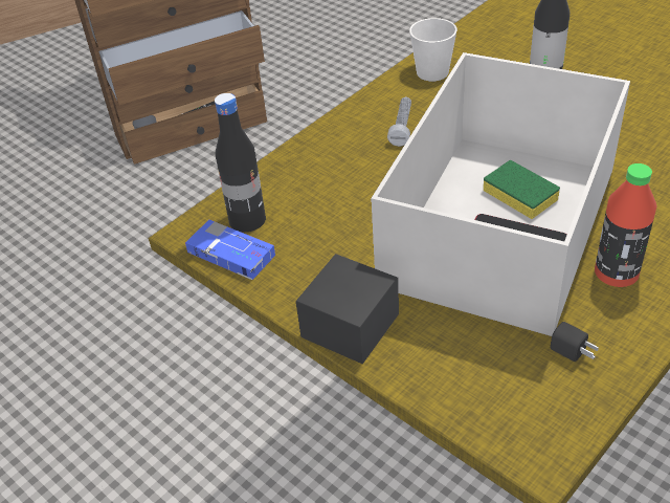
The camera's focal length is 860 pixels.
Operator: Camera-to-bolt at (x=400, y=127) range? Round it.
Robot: 1.5 metres
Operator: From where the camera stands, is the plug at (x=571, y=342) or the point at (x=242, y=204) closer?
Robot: the plug at (x=571, y=342)
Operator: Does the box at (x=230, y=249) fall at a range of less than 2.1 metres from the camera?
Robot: yes
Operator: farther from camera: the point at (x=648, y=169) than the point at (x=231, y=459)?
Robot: no
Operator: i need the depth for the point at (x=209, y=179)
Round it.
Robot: 2.9 metres
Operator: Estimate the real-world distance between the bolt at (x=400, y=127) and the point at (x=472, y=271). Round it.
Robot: 0.4 metres
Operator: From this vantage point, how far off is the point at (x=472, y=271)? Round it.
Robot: 1.2 metres
